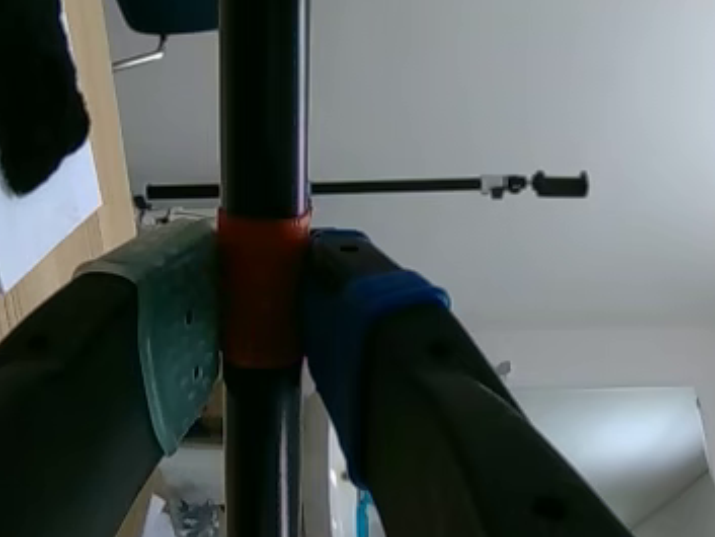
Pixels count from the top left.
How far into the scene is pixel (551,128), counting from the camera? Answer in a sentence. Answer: Pixel (551,128) sits 1830 millimetres from the camera.
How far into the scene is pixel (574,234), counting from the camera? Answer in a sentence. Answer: Pixel (574,234) sits 2204 millimetres from the camera.
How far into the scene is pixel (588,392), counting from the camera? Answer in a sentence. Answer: Pixel (588,392) sits 2619 millimetres from the camera.
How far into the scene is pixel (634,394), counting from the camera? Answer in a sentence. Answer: Pixel (634,394) sits 2592 millimetres from the camera.
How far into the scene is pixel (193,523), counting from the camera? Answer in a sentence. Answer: Pixel (193,523) sits 2336 millimetres from the camera.
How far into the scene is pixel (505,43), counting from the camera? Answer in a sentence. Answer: Pixel (505,43) sits 1617 millimetres from the camera.
